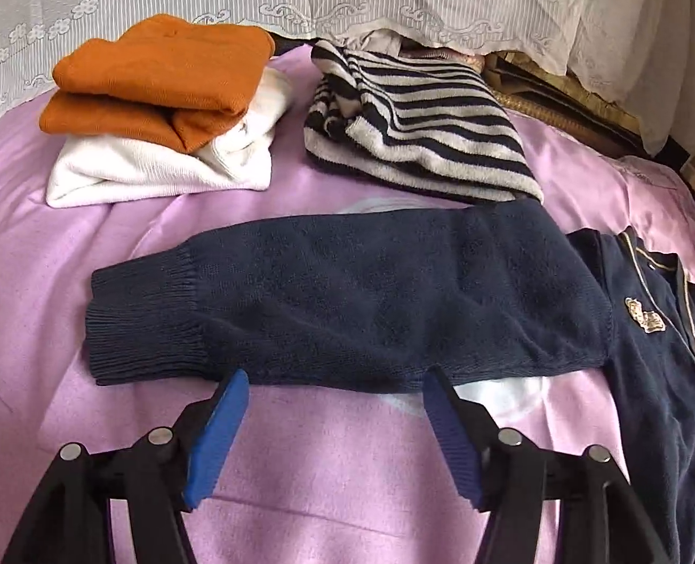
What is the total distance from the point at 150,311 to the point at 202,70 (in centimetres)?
14.5

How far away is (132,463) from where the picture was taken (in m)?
0.06

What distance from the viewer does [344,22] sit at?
0.41 meters

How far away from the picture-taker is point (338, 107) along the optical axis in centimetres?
22.3

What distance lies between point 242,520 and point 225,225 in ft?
0.52

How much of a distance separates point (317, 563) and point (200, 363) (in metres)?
0.09

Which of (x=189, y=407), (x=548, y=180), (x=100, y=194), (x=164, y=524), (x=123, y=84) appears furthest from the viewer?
(x=548, y=180)

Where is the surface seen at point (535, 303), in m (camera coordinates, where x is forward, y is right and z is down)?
(0.178, 0.116, 0.012)

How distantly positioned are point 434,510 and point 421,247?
0.457 ft

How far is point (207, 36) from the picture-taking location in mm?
201

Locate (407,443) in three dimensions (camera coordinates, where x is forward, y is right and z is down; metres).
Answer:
(0.123, 0.025, 0.067)

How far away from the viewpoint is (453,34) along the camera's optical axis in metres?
0.40

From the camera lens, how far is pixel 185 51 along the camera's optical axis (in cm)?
16.3

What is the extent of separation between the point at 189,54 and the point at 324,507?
0.863 ft

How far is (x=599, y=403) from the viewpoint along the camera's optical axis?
0.15m

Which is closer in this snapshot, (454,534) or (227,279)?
(454,534)

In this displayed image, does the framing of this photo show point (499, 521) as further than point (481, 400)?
No

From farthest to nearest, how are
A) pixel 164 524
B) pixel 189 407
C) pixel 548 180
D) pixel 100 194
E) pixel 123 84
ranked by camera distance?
1. pixel 548 180
2. pixel 100 194
3. pixel 123 84
4. pixel 189 407
5. pixel 164 524

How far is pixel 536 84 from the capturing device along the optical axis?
1.522 ft

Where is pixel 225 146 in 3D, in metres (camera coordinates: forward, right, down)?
(0.188, -0.077, -0.088)

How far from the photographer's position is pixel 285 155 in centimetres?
24.8

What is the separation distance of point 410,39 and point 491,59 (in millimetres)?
159
